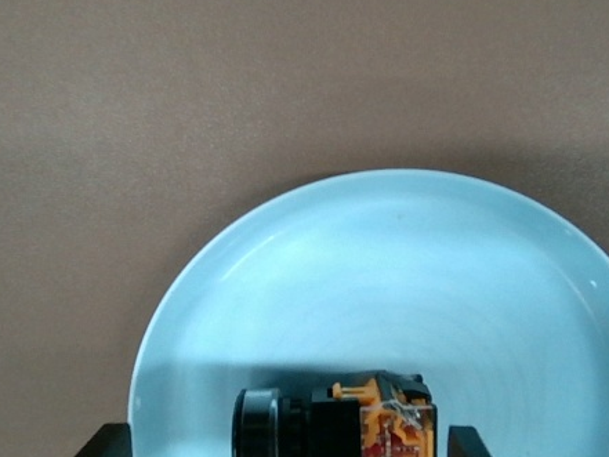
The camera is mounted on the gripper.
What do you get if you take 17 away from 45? 28
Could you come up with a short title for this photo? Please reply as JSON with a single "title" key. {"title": "Black and Orange Component on a Pale Blue Plate"}
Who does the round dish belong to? Can't tell from the photo
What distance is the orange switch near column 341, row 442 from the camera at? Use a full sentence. The orange switch near column 341, row 442 is at a depth of 169 mm.
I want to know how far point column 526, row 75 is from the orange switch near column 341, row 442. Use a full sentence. Point column 526, row 75 and the orange switch near column 341, row 442 are 137 mm apart.
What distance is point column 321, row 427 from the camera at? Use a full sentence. Along the camera's viewing axis, point column 321, row 427 is 170 mm out.
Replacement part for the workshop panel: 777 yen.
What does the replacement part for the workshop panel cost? The replacement part costs 777 yen.
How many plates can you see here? One
